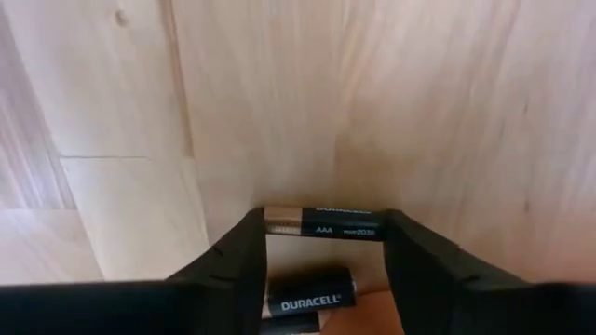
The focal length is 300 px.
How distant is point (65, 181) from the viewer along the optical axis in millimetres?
98

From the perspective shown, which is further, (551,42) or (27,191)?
(27,191)

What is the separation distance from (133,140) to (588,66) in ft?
0.417

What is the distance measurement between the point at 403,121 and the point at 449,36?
2.4 cm

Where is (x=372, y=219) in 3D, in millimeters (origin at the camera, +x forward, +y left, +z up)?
(94, -23, -16)

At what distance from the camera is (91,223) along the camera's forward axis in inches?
4.12

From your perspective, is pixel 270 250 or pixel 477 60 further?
pixel 270 250

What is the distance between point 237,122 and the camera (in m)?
0.087

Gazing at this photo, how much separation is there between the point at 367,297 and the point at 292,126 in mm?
72

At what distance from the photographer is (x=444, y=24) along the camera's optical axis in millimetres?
74

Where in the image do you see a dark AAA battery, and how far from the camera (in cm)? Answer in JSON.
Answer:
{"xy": [320, 226], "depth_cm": 9.4}

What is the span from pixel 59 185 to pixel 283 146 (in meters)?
0.077

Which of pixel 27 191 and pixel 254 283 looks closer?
pixel 254 283

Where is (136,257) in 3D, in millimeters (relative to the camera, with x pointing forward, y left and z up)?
(110, 60, -32)

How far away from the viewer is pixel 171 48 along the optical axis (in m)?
0.079

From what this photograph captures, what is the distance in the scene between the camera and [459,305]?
2.36 inches

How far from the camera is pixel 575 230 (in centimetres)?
9.8

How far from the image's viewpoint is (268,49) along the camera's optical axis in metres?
0.078
